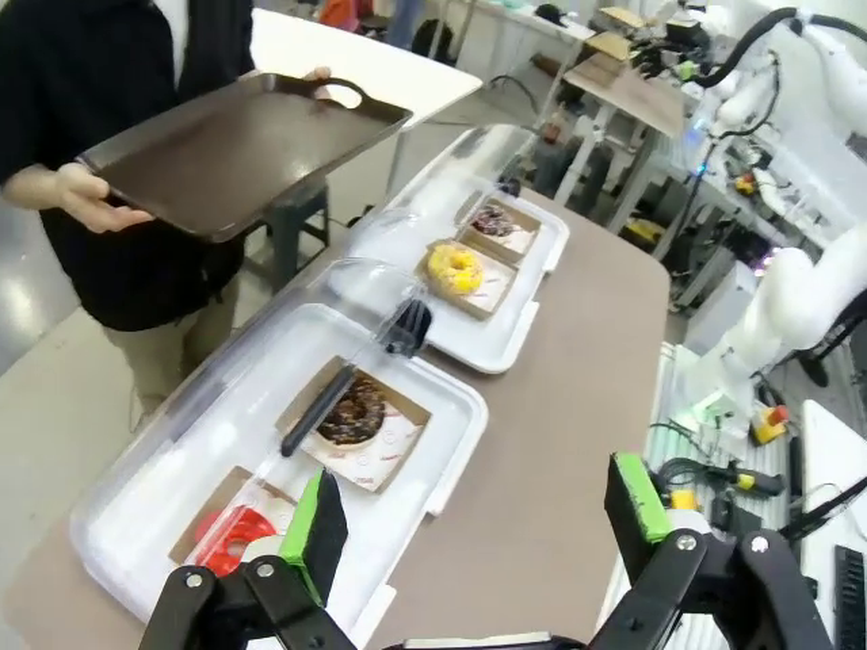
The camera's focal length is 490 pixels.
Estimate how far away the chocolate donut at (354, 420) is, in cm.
59.2
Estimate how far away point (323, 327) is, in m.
0.653
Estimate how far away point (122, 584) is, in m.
0.377
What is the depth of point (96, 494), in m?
0.411
